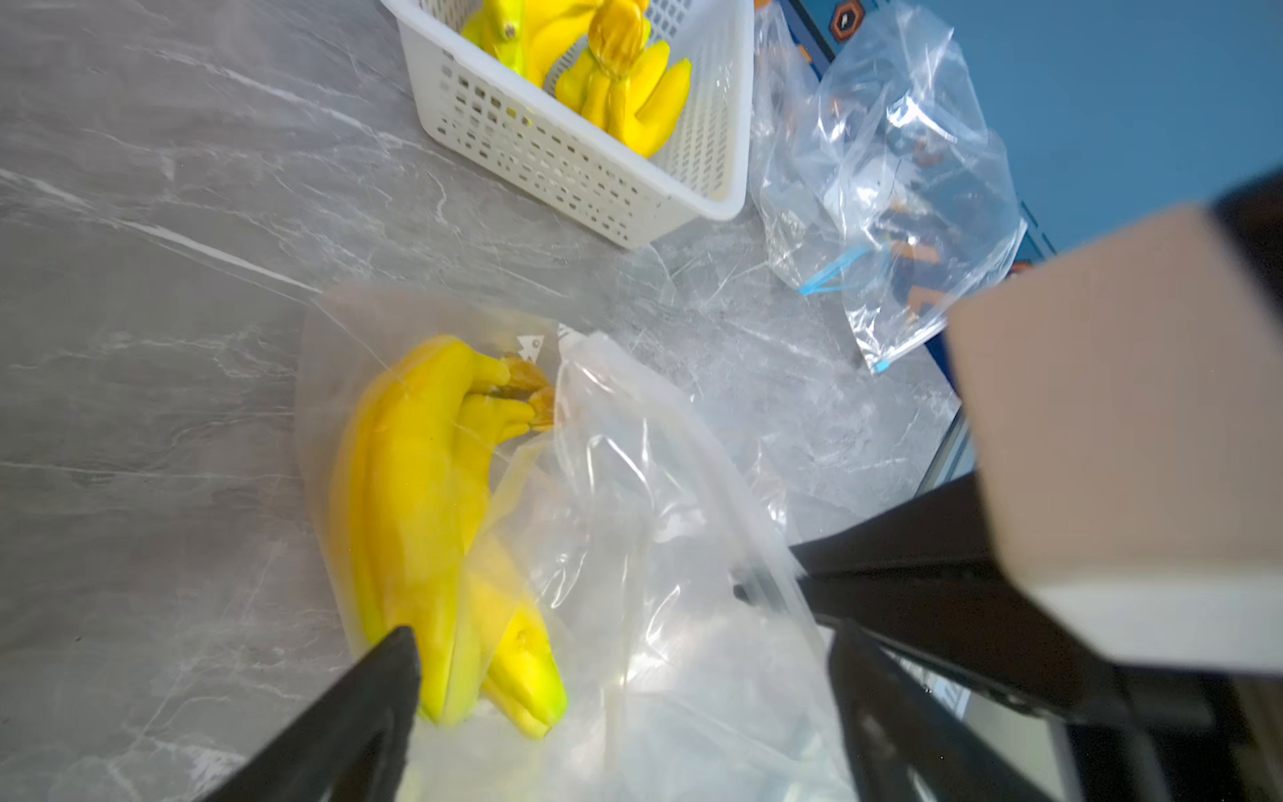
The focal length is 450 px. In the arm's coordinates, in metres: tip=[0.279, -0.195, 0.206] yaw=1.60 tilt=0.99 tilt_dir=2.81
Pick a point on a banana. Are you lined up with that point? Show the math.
Banana: pixel (417, 500)
Spot straight below the gripper: (495, 630)
Offset right in the picture ≈ -0.039 m
Offset up in the picture ≈ 0.045 m
Picture right, in the arm's axes = (cos(yaw), sin(yaw)) = (cos(1.60), sin(1.60)) = (-0.029, 1.000)
Picture up, in the arm's axes = (-sin(yaw), cos(yaw)) = (-1.000, -0.029)
Move = offset right × picture right + offset up × picture up = -0.039 × (-0.029, 1.000) + 0.045 × (-1.000, -0.029) = (-0.044, -0.040) m
Goal = tip + move = (0.279, -0.195) + (-0.044, -0.040) = (0.235, -0.235) m
Distance to move = √((-0.044)² + (-0.040)²) = 0.059 m
Lined up (within 0.02 m)? 0.059 ≥ 0.02, so no
